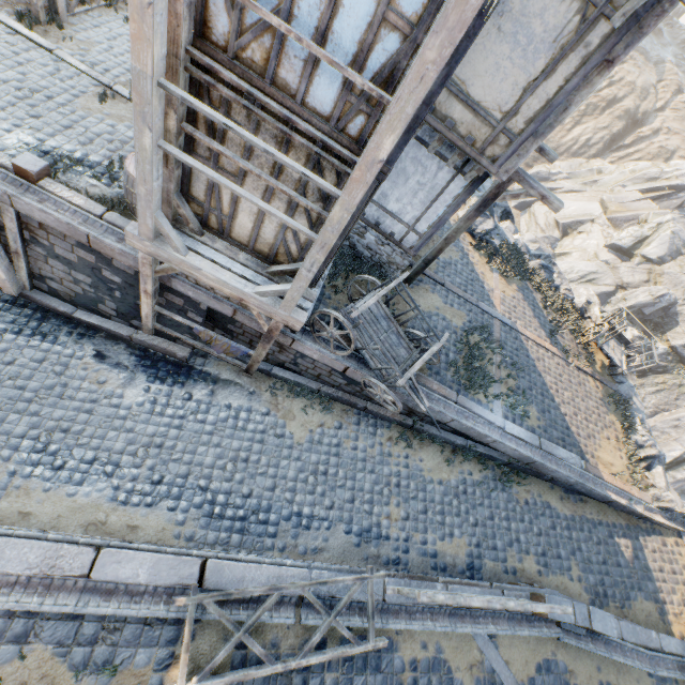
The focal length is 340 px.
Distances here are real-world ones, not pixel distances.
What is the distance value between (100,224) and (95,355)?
137 inches

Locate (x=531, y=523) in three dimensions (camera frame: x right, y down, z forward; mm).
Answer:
(5283, 5073, 9578)

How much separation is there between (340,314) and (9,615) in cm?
665

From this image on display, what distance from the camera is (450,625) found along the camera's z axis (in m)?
6.38

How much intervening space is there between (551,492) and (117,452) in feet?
38.7

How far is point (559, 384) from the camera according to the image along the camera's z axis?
11.6 m

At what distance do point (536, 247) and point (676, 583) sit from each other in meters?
29.6

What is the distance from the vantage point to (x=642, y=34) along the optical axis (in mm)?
4902

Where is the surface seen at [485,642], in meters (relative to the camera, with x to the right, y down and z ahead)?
(2.74, 5.76, 6.57)

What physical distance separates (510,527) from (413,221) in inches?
340

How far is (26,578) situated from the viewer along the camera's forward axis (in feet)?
14.3

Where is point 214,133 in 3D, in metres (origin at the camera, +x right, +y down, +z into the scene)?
(-1.97, -3.23, 5.29)

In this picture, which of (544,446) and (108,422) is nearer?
(108,422)

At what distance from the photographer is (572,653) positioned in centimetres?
730

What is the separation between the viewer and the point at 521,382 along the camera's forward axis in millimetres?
10750

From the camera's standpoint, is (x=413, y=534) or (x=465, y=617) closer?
(x=465, y=617)

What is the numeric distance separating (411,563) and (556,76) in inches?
399

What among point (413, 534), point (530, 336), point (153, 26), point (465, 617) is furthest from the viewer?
point (530, 336)

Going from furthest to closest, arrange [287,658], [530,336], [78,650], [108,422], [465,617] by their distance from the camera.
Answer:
[530,336] → [108,422] → [465,617] → [287,658] → [78,650]

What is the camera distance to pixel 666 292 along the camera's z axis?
26547 mm

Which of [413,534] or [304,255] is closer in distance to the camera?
[304,255]

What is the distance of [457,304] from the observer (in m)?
11.1

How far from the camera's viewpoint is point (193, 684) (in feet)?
14.9
